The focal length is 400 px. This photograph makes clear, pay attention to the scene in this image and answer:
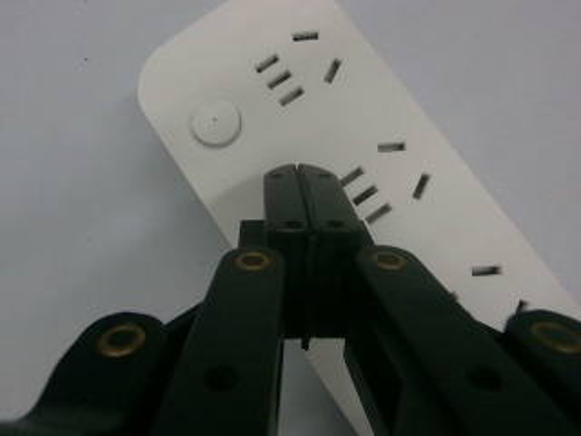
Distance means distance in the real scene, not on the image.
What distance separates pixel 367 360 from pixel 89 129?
132 mm

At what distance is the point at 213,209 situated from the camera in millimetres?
111

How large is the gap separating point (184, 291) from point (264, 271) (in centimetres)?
7.6

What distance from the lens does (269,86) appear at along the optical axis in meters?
0.117

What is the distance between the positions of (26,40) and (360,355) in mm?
174

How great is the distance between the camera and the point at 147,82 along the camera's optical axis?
0.117 metres

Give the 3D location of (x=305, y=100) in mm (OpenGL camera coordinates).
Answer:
(4, 34, -116)

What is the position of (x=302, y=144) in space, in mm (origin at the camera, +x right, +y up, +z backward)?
(3, 21, -114)

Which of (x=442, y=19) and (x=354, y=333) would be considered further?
(x=442, y=19)

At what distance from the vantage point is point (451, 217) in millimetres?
111

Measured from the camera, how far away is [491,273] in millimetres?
109

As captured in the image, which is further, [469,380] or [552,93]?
[552,93]

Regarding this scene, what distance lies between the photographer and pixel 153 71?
117 mm

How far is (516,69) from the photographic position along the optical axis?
0.151 meters

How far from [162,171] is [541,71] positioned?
0.479ft

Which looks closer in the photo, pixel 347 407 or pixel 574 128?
pixel 347 407

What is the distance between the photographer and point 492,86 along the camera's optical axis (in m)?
0.150
